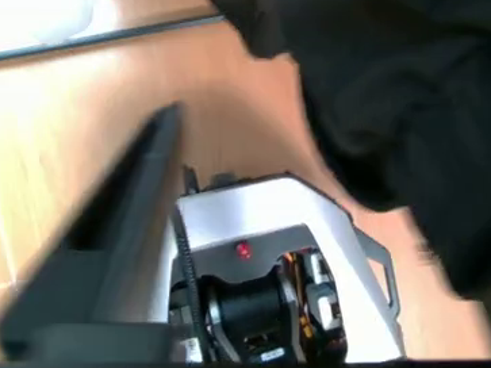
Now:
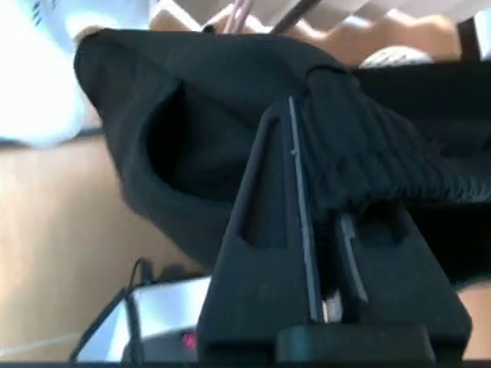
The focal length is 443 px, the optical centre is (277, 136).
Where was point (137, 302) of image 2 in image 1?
[182, 213]
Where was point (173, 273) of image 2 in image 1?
[221, 181]
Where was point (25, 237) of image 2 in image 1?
[65, 155]
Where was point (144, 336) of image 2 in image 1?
[192, 248]
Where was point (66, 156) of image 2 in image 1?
[96, 65]
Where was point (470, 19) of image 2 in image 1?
out of view
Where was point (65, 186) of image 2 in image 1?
[99, 98]
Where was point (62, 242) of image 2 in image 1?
[104, 158]
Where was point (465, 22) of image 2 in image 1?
out of view
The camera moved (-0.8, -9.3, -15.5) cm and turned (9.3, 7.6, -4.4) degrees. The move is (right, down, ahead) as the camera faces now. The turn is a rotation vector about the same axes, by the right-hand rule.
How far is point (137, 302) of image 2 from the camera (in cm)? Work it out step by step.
Match in image 1: (182, 213)
Lens distortion: small
Corrected for the turn = (182, 213) rotated by (-9.3, -7.6, 4.4) degrees = (104, 284)
Parallax in x = 104 - 137 = -33 px
Pixels from centre = 104 - 277 = -173 px
Depth = (focal length * move right - pixels from centre * move ahead) / parallax = (443 * (-0.8) - (-173) * (-15.5)) / (-33) = (-354.4 - 2681.5) / (-33) = -3035.9 / (-33) = 92.0 cm
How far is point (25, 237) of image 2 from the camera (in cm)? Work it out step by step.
Match in image 1: (65, 155)
Lens distortion: small
Corrected for the turn = (65, 155) rotated by (-9.3, -7.6, 4.4) degrees = (-21, 212)
Parallax in x = -21 - 25 = -46 px
Pixels from centre = -21 - 277 = -298 px
Depth = (focal length * move right - pixels from centre * move ahead) / parallax = (443 * (-0.8) - (-298) * (-15.5)) / (-46) = (-354.4 - 4619) / (-46) = -4973.4 / (-46) = 108.1 cm
